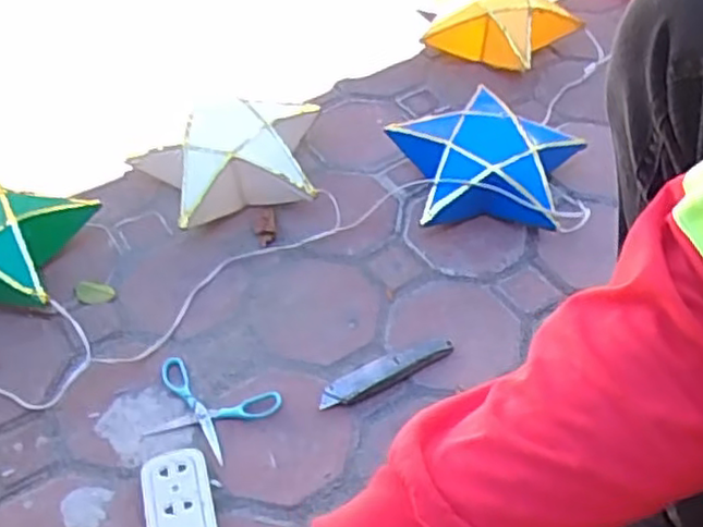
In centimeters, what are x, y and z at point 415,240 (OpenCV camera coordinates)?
(8.1, -3.0, 94.0)

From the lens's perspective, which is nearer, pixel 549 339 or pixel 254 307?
pixel 549 339

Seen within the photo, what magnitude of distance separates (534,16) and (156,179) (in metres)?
0.621

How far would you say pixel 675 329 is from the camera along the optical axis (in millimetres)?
311

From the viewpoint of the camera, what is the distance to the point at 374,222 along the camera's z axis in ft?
3.107

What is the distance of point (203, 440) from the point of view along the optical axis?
753mm

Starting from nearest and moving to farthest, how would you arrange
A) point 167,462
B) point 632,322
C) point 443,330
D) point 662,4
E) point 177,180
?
point 632,322 → point 662,4 → point 167,462 → point 443,330 → point 177,180

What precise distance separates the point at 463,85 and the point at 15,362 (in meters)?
0.745

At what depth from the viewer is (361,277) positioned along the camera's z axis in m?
0.889

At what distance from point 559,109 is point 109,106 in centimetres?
64.0

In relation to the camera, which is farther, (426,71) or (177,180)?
(426,71)

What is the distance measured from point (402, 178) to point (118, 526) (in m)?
0.568

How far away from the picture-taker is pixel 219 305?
87.4 cm

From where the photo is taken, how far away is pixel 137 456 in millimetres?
738

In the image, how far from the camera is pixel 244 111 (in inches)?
39.34

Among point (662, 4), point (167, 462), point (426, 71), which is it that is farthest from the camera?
point (426, 71)

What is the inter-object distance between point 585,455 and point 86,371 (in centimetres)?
59.7

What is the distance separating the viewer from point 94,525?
69.2 cm

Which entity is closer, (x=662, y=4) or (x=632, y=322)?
(x=632, y=322)

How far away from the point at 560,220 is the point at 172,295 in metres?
0.469

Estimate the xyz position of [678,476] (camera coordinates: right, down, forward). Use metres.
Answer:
(0.135, 0.088, 0.306)

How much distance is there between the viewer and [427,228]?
3.026ft

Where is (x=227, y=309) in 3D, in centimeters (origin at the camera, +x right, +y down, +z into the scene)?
(-14.4, 5.4, 87.0)
